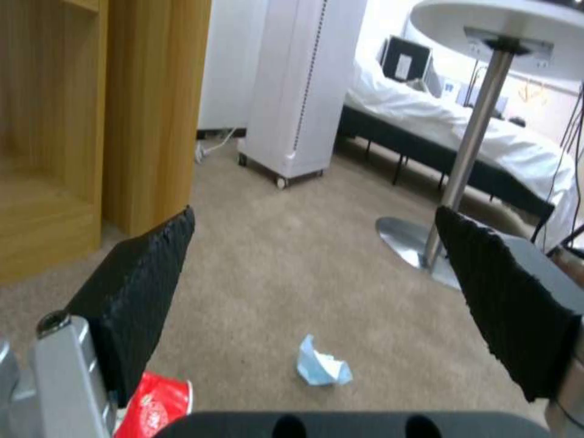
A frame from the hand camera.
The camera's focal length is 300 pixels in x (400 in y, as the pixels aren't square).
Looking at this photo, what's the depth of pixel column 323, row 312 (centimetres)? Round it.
74 centimetres, roughly.
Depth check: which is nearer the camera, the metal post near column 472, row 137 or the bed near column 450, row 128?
It looks like the metal post is nearer.
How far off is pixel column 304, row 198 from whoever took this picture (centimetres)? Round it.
Approximately 137 centimetres.
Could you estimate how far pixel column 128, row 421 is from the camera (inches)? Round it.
Roughly 14 inches.
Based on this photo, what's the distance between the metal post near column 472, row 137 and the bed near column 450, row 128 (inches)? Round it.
Straight line: 41 inches.
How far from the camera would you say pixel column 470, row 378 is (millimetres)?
It's about 702 millimetres away.
